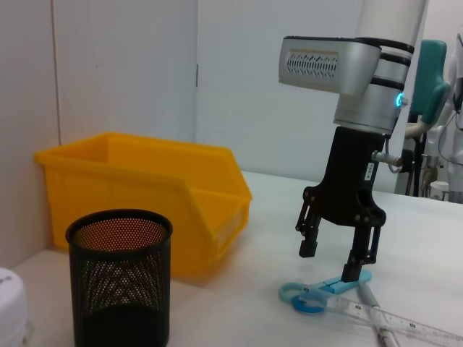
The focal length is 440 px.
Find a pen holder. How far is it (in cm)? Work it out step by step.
Pixel: (139, 256)
Edges: (71, 278), (169, 278)
Size in the image = 169 − 71 = 98 px
True size ≈ 7.6 cm
Depth = focal length × true size / size in the image = 440 × 7.6 / 98 = 34.1 cm
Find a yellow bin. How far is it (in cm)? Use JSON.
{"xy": [121, 173], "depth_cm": 46.0}
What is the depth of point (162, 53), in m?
0.736
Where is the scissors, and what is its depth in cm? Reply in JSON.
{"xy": [296, 294], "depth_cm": 46.1}
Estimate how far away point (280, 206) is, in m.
0.714
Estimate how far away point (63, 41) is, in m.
0.511
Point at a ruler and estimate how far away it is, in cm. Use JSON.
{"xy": [378, 318], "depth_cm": 41.6}
